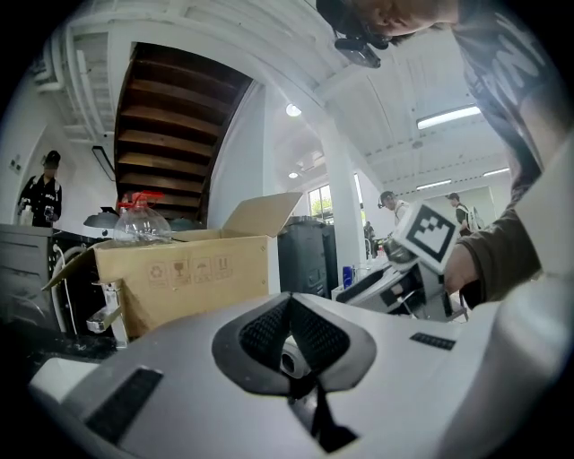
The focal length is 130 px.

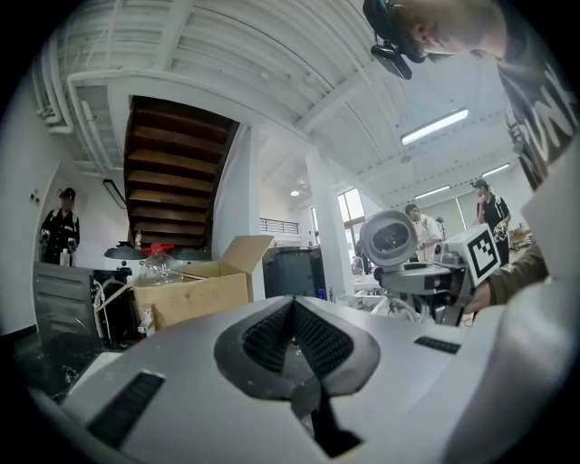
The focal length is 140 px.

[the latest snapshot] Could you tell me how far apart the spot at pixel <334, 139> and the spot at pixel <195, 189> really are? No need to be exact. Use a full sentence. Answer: Taking depth into account, the spot at pixel <334, 139> and the spot at pixel <195, 189> are 2.2m apart.
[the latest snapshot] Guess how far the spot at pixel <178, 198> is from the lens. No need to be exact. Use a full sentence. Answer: The estimated depth of the spot at pixel <178, 198> from the camera is 1.6m.
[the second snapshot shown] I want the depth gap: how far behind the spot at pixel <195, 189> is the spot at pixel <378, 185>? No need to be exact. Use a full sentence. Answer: Along the depth axis, the spot at pixel <378, 185> lies beyond the spot at pixel <195, 189> by 1.5m.
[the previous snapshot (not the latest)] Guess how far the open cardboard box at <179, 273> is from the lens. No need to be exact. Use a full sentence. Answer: In camera coordinates, the open cardboard box at <179, 273> has a depth of 0.3m.
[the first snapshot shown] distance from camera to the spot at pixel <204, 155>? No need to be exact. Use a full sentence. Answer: The scene depth at the spot at pixel <204, 155> is 1.4m.
